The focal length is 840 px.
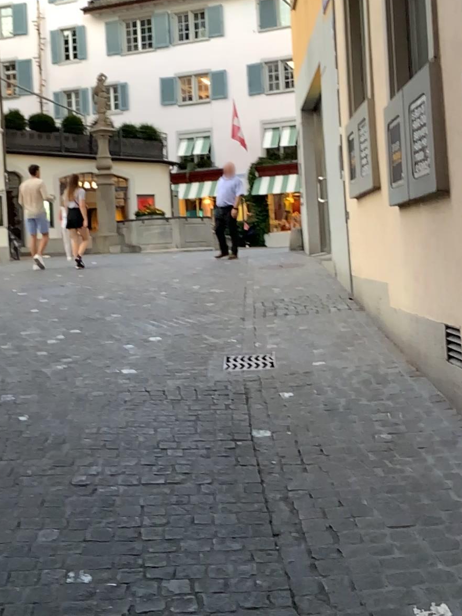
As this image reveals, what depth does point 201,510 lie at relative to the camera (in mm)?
3495

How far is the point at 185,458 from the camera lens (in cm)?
408

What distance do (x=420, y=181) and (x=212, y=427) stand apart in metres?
1.85

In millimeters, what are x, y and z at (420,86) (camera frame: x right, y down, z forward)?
(1093, -1270, 4769)

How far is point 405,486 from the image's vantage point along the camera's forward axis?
3640 millimetres

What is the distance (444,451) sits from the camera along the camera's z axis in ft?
13.2

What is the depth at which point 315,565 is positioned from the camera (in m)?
3.00

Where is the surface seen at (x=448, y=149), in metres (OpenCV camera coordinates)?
(1.09, -0.80, 4.20)

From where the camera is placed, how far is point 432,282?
491cm

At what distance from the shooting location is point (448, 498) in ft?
11.5

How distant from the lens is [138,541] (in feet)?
10.5

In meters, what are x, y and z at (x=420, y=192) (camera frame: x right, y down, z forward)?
(1.11, -0.67, 4.89)

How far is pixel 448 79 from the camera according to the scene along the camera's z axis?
13.3 feet
